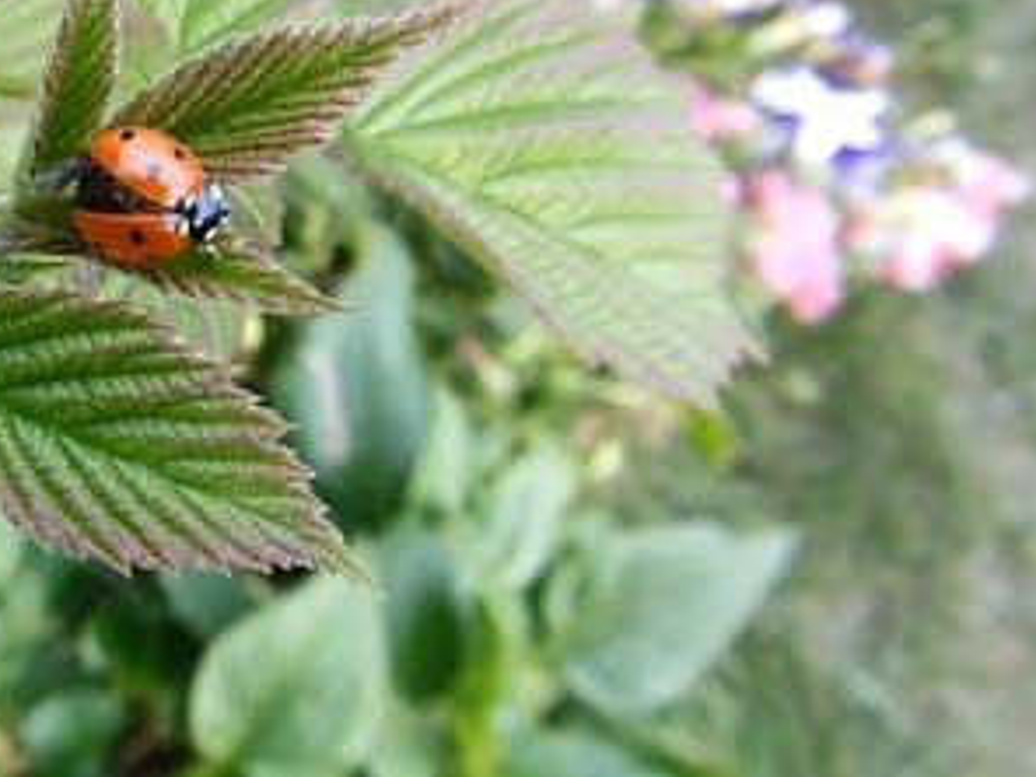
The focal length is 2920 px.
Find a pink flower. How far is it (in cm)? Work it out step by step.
Location: (939, 218)
Opposite edges: (869, 267), (1016, 169)
Size in pixels = √((1016 - 869)² + (267 - 169)²) = 177 px
Physical size ≈ 2.7 cm
Distance from the camera = focal length · physical size / size in pixels = 2920 · 2.7 / 177 = 44.5 cm
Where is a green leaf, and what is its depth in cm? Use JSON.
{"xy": [106, 435], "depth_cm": 12.9}
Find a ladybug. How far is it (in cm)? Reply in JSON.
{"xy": [145, 197], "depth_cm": 12.5}
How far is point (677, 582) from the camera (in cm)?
41.5
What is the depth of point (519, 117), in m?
0.167
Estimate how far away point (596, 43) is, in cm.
17.1
